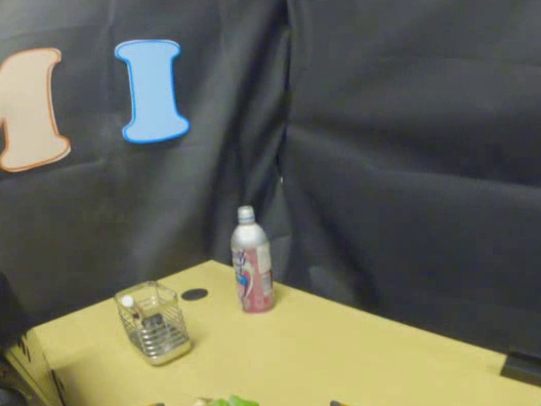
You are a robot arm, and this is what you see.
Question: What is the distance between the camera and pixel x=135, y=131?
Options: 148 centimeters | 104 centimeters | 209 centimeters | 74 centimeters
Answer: 74 centimeters

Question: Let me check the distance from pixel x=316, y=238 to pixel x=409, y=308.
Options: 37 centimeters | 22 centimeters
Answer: 37 centimeters

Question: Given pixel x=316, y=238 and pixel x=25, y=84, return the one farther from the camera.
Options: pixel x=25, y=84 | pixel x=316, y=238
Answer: pixel x=316, y=238

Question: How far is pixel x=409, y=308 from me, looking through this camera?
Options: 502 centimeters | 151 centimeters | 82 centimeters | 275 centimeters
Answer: 82 centimeters

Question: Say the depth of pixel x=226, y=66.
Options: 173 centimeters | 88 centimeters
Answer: 88 centimeters

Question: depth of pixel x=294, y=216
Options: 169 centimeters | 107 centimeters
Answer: 107 centimeters

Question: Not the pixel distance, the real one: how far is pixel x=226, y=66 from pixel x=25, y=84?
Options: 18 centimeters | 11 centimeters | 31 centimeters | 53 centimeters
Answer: 53 centimeters

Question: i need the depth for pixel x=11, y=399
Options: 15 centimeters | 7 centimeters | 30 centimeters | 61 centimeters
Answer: 15 centimeters

